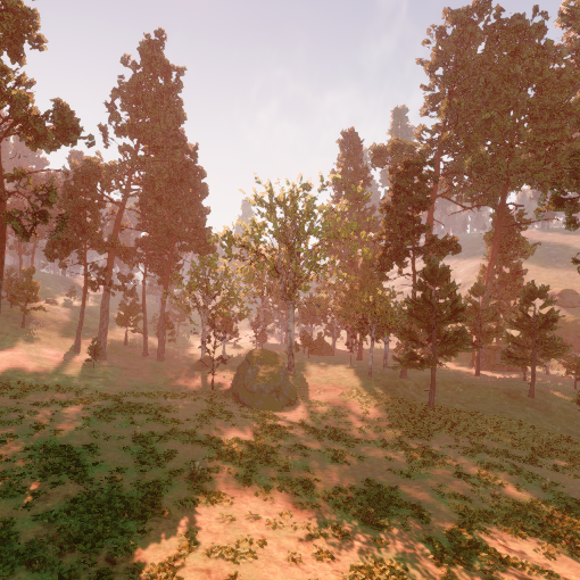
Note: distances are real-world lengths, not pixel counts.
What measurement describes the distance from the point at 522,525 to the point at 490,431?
48.0ft

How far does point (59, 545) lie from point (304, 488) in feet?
38.2

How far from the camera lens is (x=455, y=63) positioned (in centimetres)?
5981

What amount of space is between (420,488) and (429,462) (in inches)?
163

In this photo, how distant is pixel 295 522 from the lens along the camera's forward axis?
15.9m

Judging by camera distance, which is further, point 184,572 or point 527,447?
point 527,447

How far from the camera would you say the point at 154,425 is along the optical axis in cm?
2500

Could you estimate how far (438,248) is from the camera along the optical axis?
40636mm

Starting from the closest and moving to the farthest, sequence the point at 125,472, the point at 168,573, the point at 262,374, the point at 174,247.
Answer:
the point at 168,573 → the point at 125,472 → the point at 262,374 → the point at 174,247

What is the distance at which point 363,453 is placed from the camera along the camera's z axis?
83.4 feet

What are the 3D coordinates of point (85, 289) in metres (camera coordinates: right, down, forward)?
(-26.81, 0.03, 45.87)

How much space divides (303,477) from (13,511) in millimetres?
14011

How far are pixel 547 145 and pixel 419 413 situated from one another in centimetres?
3718

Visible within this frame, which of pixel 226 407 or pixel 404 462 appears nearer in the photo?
pixel 404 462

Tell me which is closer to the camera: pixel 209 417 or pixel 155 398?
pixel 209 417

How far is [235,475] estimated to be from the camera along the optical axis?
19.2 meters

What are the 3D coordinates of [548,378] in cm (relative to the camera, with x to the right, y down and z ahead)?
(3237, 1131, 4771)

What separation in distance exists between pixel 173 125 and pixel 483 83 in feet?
137

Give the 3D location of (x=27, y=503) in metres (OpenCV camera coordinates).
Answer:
(-11.24, 9.14, 14.36)

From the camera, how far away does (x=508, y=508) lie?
19363 mm

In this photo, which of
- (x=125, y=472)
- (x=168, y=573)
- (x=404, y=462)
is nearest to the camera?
(x=168, y=573)

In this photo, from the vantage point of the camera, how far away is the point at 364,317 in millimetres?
41935

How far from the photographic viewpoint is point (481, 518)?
18.1 metres
